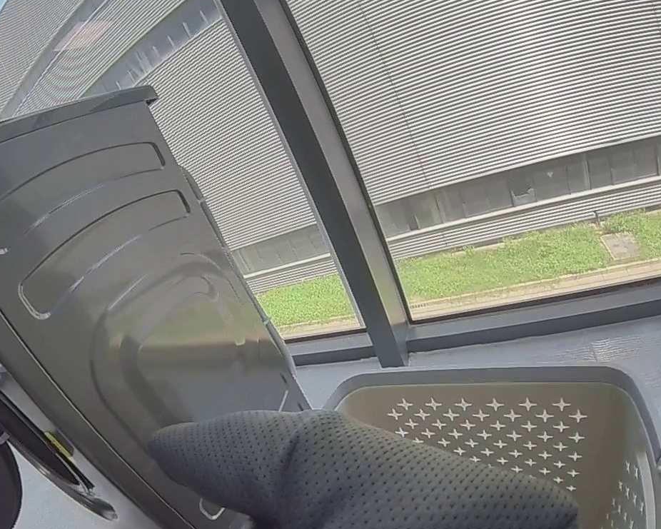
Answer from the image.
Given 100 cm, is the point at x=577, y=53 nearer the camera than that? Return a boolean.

true

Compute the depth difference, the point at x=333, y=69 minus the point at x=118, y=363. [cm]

roughly 41.9 cm

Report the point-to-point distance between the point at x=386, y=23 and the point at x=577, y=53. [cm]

roughly 40.6 cm

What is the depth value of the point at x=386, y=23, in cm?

roughly 73.1 cm

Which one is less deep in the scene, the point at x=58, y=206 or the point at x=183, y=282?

the point at x=58, y=206

